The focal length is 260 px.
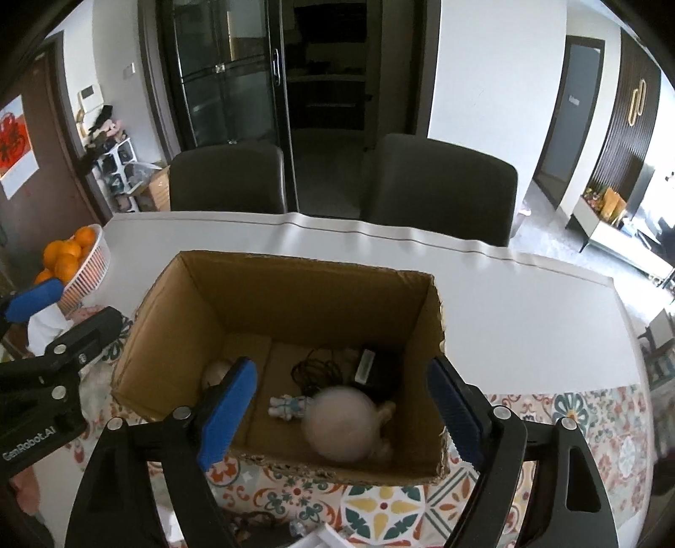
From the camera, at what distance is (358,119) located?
2.566 m

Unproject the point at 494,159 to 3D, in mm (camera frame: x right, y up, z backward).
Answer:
(378, 324, -502)

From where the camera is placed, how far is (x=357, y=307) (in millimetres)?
231

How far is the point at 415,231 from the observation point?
1.524ft

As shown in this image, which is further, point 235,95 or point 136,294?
point 235,95

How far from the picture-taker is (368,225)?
47.8 centimetres

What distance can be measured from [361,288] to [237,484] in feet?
0.835

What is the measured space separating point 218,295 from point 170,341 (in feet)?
0.240

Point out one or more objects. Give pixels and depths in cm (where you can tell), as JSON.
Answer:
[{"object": "blurred pale round-headed doll", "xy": [342, 426]}, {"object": "open brown cardboard box", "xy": [295, 270], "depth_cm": 20.7}, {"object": "tangled black cable", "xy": [314, 369]}]

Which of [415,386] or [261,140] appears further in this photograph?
[261,140]

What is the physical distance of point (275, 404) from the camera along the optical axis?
10.38 inches

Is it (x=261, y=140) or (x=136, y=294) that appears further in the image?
(x=261, y=140)

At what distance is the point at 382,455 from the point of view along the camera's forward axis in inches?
8.99

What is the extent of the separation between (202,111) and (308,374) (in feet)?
5.491

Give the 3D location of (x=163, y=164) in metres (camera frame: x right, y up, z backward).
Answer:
(-1.211, 0.859, -1.317)

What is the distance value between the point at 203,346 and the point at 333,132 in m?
3.206

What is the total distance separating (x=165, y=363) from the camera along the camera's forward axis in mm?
202

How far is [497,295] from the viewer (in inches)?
14.79
